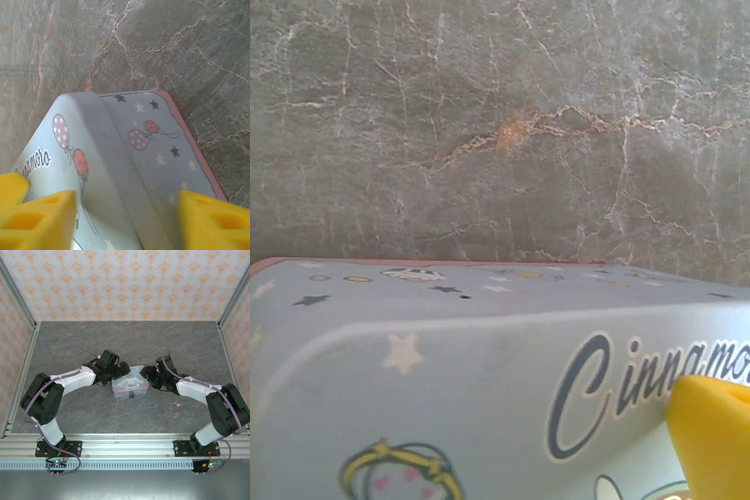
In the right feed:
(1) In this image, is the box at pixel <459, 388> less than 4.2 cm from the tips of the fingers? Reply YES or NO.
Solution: YES
